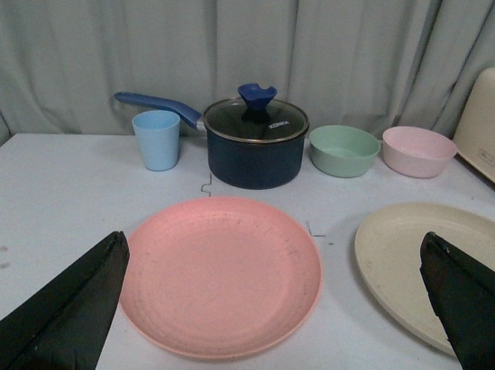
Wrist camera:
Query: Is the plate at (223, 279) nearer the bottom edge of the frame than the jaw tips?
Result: yes
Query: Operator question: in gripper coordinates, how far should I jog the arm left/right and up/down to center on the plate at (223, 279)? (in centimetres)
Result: 2.1 cm to the left / 25.6 cm down
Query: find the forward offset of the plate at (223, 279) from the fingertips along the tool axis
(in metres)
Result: 0.210 m
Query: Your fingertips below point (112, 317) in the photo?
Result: no
